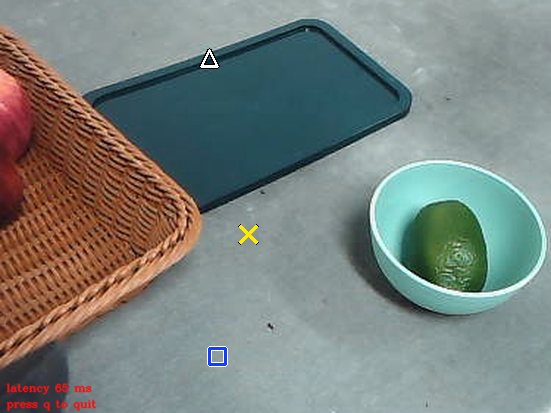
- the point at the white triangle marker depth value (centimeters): 62.4
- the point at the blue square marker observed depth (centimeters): 43.1
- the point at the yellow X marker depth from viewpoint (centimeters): 49.8
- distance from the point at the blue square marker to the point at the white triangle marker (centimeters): 30.5
